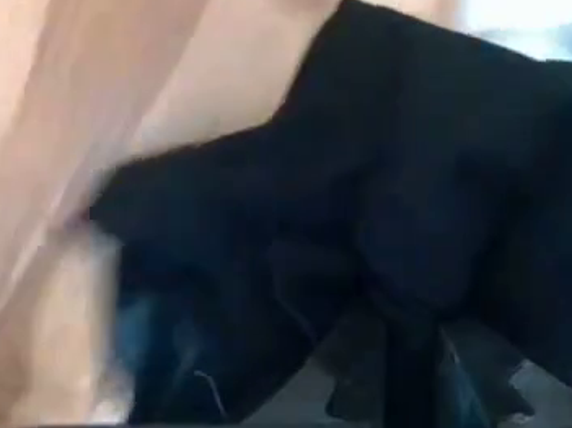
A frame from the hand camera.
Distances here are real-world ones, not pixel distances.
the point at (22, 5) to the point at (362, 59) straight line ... 0.114 m
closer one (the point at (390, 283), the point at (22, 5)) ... The point at (390, 283)
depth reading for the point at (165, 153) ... 0.181 m
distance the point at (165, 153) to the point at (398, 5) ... 0.091 m
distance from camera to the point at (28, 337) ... 0.213 m
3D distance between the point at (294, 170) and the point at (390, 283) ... 0.040 m
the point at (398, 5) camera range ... 0.173 m
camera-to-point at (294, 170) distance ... 0.127 m
